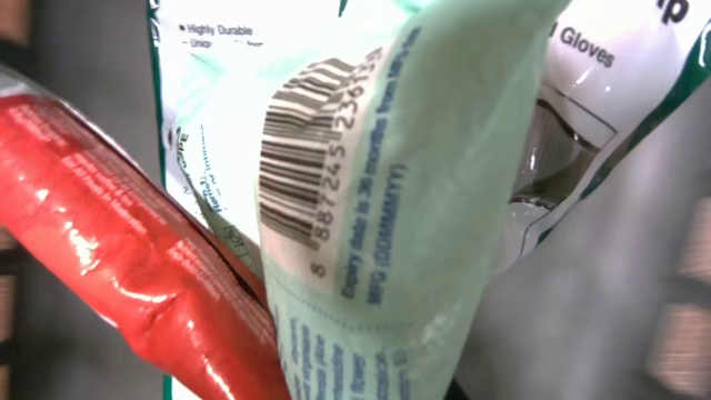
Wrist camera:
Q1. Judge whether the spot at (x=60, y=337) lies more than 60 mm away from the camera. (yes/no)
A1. yes

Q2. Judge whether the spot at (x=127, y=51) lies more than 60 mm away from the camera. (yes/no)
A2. yes

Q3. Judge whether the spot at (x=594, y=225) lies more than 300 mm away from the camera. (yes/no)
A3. no

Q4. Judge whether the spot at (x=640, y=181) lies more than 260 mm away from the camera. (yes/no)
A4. no

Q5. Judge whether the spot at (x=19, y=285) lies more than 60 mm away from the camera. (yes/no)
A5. yes

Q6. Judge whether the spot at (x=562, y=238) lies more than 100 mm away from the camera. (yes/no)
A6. yes

